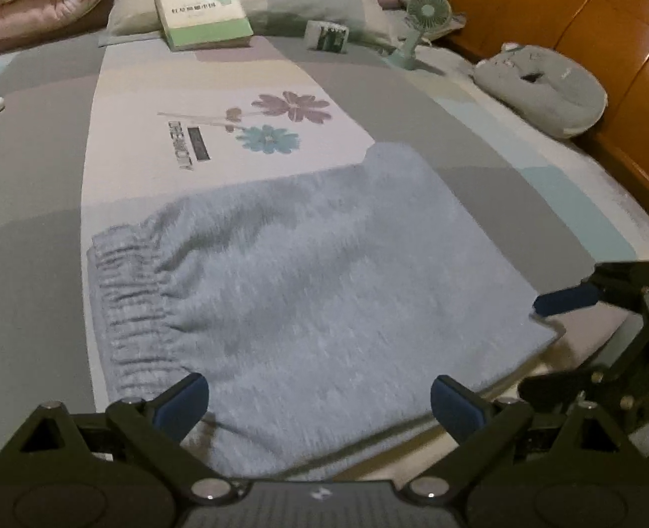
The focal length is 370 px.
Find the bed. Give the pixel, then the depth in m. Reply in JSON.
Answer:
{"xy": [15, 264], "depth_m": 0.219}

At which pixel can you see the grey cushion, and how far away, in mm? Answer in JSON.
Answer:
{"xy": [544, 89], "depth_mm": 735}

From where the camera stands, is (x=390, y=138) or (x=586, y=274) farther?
(x=390, y=138)

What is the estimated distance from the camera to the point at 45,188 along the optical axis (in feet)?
0.91

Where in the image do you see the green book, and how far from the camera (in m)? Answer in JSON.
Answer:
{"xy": [199, 10], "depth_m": 0.596}

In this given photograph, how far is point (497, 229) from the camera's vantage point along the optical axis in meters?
0.39

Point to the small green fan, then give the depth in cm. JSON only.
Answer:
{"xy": [418, 18], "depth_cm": 69.5}

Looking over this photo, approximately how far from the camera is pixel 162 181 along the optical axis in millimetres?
318

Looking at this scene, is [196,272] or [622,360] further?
[196,272]

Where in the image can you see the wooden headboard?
(624, 55)

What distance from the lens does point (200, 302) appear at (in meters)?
0.20

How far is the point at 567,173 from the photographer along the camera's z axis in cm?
60.6

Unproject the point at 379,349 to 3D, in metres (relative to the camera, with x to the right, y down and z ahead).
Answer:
(0.033, 0.051, 0.218)

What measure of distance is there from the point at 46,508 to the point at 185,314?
15.7 cm

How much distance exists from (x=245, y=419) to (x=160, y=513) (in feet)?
0.42

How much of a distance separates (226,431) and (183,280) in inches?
3.55

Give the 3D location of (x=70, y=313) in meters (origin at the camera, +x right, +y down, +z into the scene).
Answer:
(-0.173, 0.030, 0.209)

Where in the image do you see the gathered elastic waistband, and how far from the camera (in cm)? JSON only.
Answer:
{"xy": [130, 293], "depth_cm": 18.7}

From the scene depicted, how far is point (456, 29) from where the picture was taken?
1.06m

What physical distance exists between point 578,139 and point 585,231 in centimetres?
52.4

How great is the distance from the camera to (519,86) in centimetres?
75.1

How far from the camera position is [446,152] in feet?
1.62

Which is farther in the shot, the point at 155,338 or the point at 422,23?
the point at 422,23
